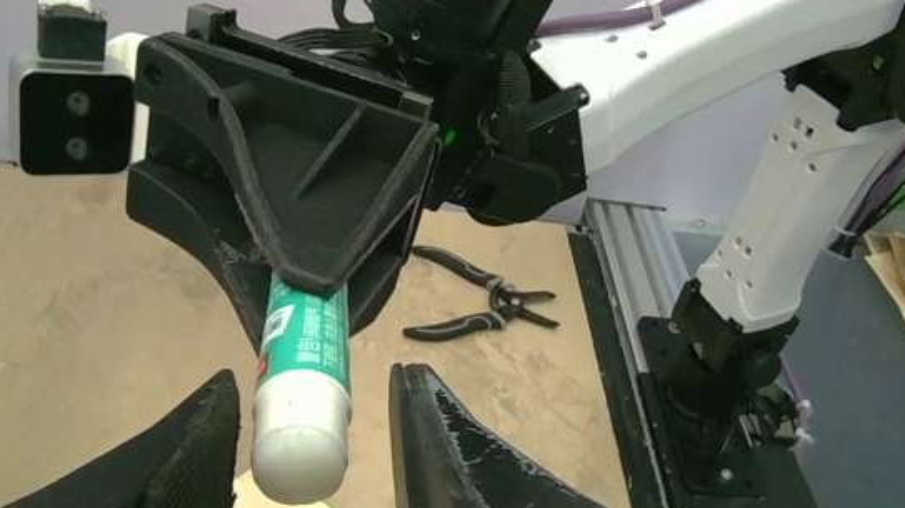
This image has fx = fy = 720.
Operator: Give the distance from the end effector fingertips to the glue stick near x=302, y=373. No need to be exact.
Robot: 1 cm
